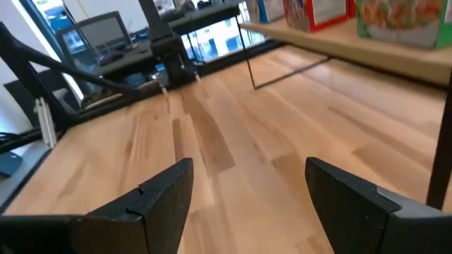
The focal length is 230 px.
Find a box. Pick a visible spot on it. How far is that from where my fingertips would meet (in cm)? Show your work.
Where the fingertips would meet: at (252, 166), depth ~ 10.9 cm
Box: at (311, 14), depth ~ 23.7 cm
Forward = object depth - fingertip depth = 23.7 - 10.9 = 12.8 cm
Right of the fingertips ~ 7.4 cm
Down from the fingertips ~ -13.6 cm
Straight-line distance = sqrt(forward**2 + right**2 + down**2) = sqrt(12.8**2 + 7.4**2 + (-13.6)**2) = 20.1 cm
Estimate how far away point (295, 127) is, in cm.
36.3
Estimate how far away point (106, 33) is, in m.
1.594
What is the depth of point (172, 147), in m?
0.419
